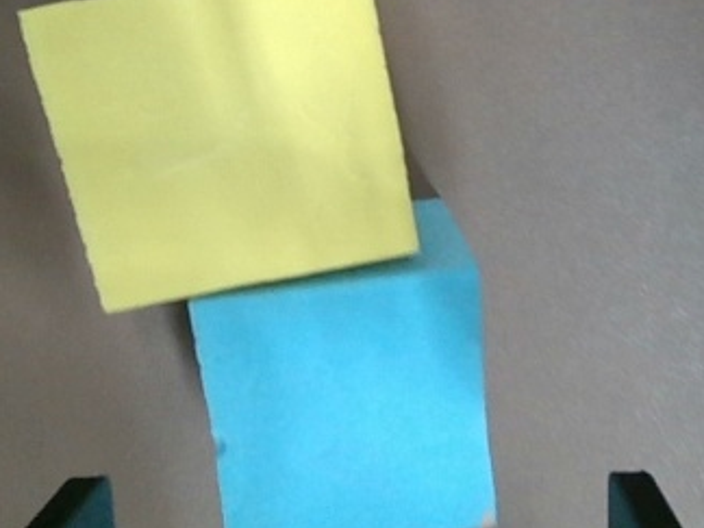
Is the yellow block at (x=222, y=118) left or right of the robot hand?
left
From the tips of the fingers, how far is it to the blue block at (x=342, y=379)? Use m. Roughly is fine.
0.02
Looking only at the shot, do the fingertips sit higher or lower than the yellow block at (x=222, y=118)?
lower
